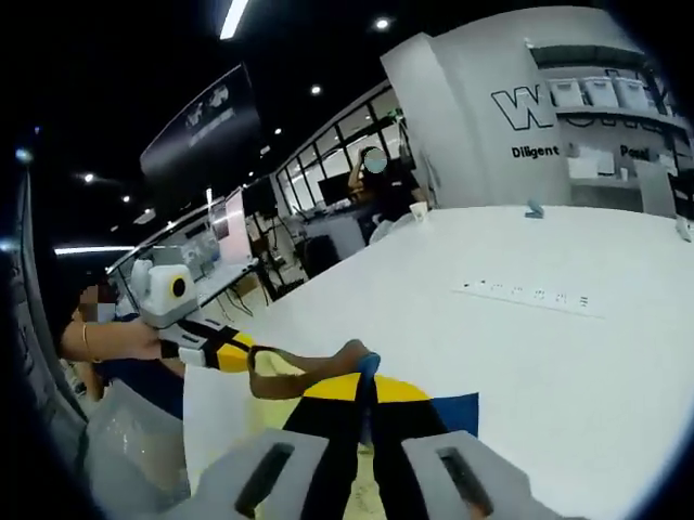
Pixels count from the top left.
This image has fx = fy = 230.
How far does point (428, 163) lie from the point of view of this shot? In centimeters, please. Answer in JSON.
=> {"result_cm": 232.5}
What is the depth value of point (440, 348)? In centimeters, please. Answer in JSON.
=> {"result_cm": 29.8}
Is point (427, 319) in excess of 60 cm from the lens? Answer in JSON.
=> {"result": false}
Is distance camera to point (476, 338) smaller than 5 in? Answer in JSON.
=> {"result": false}
